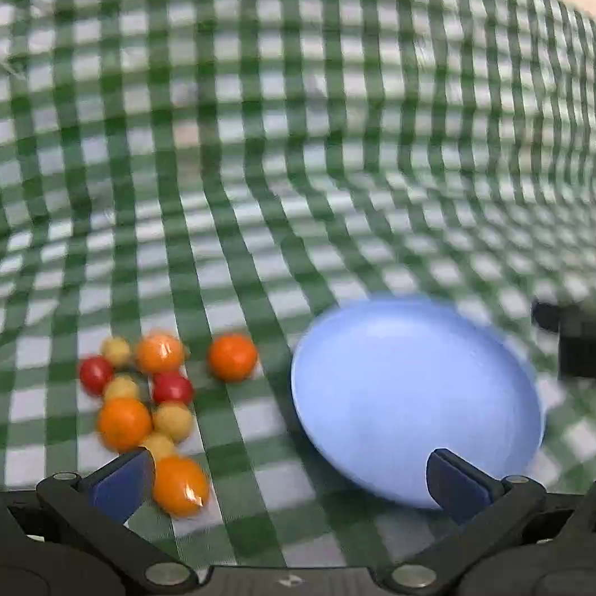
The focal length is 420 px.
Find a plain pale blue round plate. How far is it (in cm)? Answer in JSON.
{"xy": [394, 379], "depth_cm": 32.9}
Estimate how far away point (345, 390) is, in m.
0.318
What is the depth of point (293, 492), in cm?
25.9
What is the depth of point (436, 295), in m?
0.412
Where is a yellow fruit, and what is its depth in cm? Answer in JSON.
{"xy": [171, 418], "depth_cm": 27.8}
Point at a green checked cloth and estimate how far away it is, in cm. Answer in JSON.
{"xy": [203, 156], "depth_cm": 51.3}
